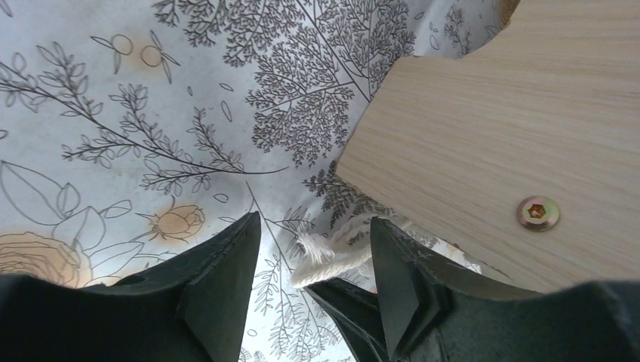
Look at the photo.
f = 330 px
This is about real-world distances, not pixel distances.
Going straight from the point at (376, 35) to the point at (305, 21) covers 0.04 m.
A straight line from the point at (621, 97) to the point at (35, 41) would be 0.18 m long.
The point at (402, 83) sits 0.17 m from the camera.
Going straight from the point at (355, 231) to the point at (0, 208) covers 0.16 m.
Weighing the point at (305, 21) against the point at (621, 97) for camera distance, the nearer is the point at (621, 97).
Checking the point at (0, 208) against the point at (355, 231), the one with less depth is the point at (0, 208).
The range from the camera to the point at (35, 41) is 0.09 m.
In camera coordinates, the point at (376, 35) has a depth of 0.16 m.
